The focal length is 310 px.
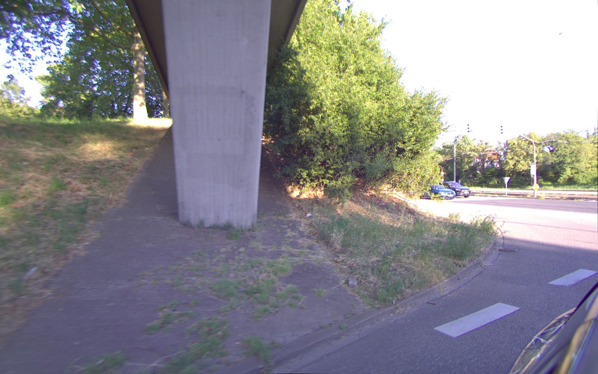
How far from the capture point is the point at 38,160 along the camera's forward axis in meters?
6.35

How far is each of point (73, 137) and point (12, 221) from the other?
4869 millimetres

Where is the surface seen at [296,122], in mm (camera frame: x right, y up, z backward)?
(42, 1416, -7536)

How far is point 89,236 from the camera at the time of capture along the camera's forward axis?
15.1 feet

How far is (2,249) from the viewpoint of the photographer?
3882 millimetres

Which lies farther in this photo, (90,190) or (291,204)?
(291,204)

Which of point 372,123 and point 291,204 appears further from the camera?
point 372,123

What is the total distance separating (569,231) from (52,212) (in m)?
13.1

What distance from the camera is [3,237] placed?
4.08 m

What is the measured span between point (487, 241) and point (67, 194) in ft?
29.7

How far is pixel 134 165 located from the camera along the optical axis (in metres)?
7.88

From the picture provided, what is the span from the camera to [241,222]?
589 cm

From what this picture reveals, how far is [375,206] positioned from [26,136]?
9257 mm

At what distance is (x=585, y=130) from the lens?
6828 cm

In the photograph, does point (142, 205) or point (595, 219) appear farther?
point (595, 219)

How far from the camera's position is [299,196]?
343 inches

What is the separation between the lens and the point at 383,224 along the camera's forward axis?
736cm

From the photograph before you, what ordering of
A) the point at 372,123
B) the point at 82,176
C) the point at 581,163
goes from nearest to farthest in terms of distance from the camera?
1. the point at 82,176
2. the point at 372,123
3. the point at 581,163

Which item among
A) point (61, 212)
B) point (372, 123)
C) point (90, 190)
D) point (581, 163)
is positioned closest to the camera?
point (61, 212)

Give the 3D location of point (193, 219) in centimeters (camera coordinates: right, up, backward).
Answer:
(-186, -64, -566)

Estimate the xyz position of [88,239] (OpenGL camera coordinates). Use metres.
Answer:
(-3.04, -0.79, -4.54)

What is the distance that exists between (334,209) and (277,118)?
8.78ft

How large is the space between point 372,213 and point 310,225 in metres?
2.73
